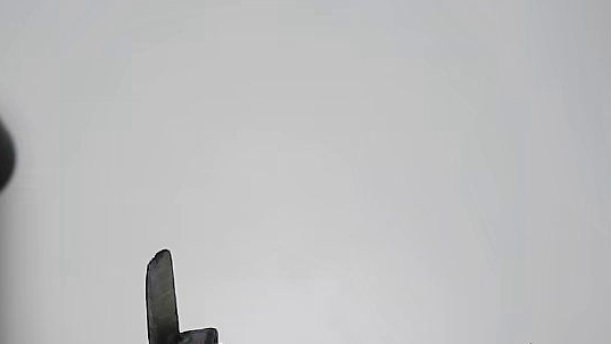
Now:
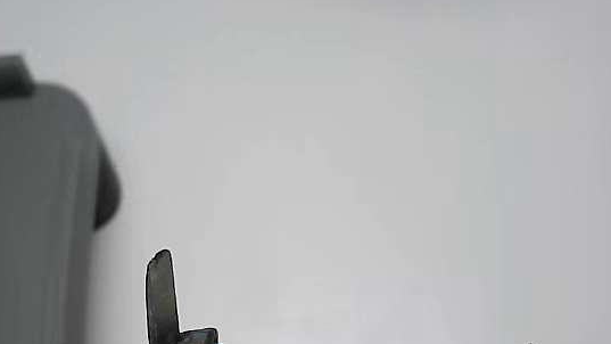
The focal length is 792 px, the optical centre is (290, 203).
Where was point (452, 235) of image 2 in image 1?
[362, 148]
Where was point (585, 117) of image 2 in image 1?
[498, 11]
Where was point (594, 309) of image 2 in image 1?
[536, 209]
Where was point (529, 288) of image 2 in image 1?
[458, 195]
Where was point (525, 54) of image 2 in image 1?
out of view
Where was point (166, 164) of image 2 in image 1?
[55, 121]
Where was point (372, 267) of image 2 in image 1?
[278, 193]
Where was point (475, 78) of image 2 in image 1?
out of view
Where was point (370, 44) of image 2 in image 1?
out of view
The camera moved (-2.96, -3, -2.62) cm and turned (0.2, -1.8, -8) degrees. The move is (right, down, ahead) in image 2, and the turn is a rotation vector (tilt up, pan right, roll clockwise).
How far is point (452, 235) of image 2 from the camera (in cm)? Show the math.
Match in image 1: (362, 148)
Lens distortion: small
Without the rotation = (362, 148) rotated by (-0.2, 1.8, 8) degrees = (394, 163)
Disparity in y = 163 - 235 = -72 px
Pixels from centre = 163 - 203 = -40 px
Depth = (focal length * move down - pixels from centre * move ahead) / disparity = (792 * (-3) - (-40) * (-2.62)) / (-72) = (-2376 - 104.8) / (-72) = -2480.8 / (-72) = 34.5 cm
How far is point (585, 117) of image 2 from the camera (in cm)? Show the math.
Match in image 1: (498, 11)
Lens distortion: too large to triangulate
Depth by eye: about 36.9 cm
